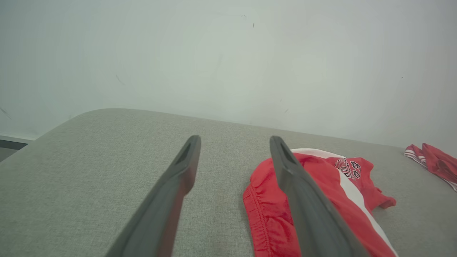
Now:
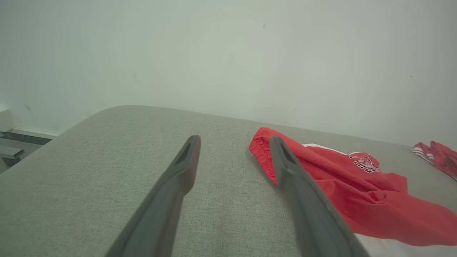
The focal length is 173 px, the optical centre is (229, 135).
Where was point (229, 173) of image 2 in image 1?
[214, 185]
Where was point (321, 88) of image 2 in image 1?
[312, 89]
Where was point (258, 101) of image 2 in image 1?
[248, 102]
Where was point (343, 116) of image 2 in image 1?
[334, 117]
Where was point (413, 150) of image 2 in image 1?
[405, 152]
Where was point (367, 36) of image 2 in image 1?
[358, 36]
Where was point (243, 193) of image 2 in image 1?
[229, 209]
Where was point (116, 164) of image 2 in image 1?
[86, 178]
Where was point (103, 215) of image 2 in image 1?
[66, 241]
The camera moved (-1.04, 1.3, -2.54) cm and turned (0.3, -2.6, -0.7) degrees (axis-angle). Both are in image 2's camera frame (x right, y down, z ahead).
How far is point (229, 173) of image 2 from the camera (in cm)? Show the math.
Match in image 1: (214, 185)
Lens distortion: small
Without the rotation = (214, 185) rotated by (-0.3, 2.6, 0.7) degrees = (221, 186)
Shift in y = 186 − 173 = 13 px
Pixels from centre = 186 − 135 = 51 px
Depth = (focal length × move down − pixels from centre × move ahead) ÷ shift = (173 × 1.3 − 51 × (-2.54)) ÷ 13 = (224.9 − (-129.54)) ÷ 13 = 354.44 ÷ 13 = 27.3 cm
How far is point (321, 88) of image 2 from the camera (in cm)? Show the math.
Match in image 1: (312, 89)
Lens distortion: small
Without the rotation = (312, 89) rotated by (-0.3, 2.6, 0.7) degrees = (322, 90)
Shift in y = 90 − 88 = 2 px, too small to triangulate
Depth by eye ≈ 62.5 cm
